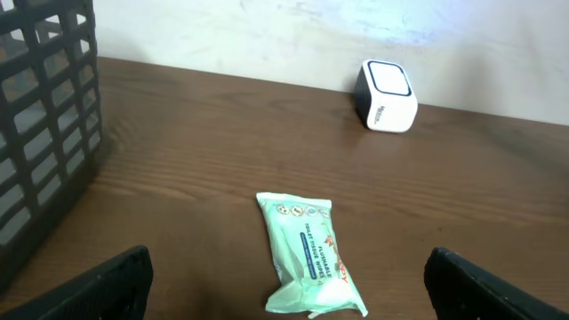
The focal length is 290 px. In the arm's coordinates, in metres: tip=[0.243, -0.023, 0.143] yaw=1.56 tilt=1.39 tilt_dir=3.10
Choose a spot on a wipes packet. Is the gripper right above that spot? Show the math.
Wipes packet: at (318, 292)
Spot straight below the gripper: below the picture
Offset right in the picture ≈ 0.052 m
Offset up in the picture ≈ 0.066 m
Picture right, in the arm's axes = (cos(yaw), sin(yaw)) = (cos(1.56), sin(1.56)) = (0.011, 1.000)
Picture up, in the arm's axes = (-sin(yaw), cos(yaw)) = (-1.000, 0.011)
Move = offset right × picture right + offset up × picture up = 0.052 × (0.011, 1.000) + 0.066 × (-1.000, 0.011) = (-0.065, 0.053) m
Goal = tip + move = (0.243, -0.023) + (-0.065, 0.053) = (0.178, 0.030) m
Distance to move = √((-0.065)² + 0.053²) = 0.084 m
Lined up (within 0.02 m)? 0.084 ≥ 0.02, so no
